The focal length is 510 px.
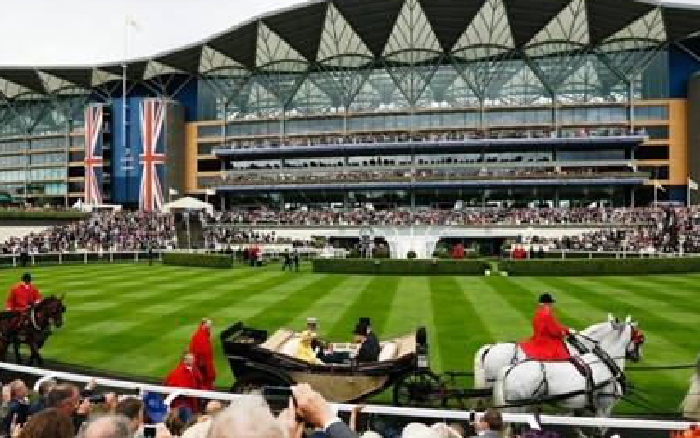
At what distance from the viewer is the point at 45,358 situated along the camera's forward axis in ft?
40.0

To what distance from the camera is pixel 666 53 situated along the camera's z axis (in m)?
64.9

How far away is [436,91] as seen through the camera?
69.3 meters

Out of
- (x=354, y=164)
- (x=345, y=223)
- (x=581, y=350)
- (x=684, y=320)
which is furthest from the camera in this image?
(x=354, y=164)

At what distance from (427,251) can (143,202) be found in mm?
50319

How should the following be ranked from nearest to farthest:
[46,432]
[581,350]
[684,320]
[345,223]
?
[46,432]
[581,350]
[684,320]
[345,223]

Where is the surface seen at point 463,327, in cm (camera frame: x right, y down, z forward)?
(327, 315, 1502)

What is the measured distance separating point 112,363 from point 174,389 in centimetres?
713

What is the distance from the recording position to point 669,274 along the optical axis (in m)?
28.1

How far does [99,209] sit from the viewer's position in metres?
65.3

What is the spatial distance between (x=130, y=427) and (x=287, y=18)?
64549 millimetres

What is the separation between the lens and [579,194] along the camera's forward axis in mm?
63775

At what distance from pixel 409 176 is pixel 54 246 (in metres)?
40.4

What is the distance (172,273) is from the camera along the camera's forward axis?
96.2 ft

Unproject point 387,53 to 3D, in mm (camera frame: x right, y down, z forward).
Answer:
(4885, -21779, 68439)

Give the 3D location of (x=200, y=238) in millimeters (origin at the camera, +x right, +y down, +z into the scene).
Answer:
(-15934, 2099, 54025)

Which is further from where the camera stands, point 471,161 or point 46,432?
point 471,161

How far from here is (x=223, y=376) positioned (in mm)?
11187

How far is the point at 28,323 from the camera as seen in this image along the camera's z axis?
453 inches

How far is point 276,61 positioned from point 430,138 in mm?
23728

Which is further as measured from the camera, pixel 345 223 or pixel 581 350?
pixel 345 223

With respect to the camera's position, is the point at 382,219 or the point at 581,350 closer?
the point at 581,350

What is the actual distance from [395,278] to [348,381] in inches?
781
